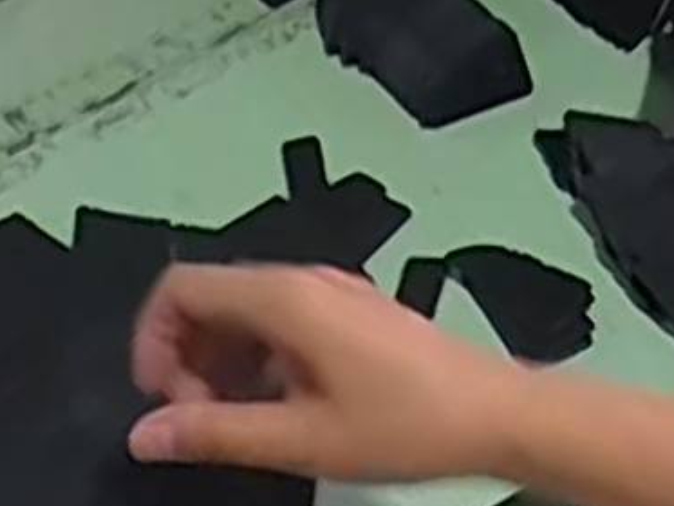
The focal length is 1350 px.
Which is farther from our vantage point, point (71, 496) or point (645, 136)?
point (645, 136)

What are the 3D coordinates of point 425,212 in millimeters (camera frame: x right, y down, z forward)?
(45, -21, 685)

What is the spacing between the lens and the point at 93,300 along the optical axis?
643 millimetres

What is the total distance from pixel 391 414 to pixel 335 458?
0.02 m

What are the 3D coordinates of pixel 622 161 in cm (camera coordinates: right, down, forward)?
(14.4, -4.6, 67.6)

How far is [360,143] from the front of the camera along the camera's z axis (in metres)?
0.72

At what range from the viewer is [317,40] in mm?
768

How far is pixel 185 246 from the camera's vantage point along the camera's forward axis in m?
0.67

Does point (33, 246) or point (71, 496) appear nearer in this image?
point (71, 496)

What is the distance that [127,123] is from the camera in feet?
2.38

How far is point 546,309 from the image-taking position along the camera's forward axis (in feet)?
2.11

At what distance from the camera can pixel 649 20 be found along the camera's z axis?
2.461 ft

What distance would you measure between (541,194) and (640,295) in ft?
0.28

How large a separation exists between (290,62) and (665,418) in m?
0.40

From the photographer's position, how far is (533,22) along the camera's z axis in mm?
784

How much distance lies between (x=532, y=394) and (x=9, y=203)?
1.148 ft

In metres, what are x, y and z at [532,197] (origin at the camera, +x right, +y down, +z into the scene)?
(0.101, -0.029, 0.697)

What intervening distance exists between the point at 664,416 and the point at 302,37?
0.42 meters

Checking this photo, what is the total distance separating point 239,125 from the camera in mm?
724

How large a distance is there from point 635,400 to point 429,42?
0.35 meters
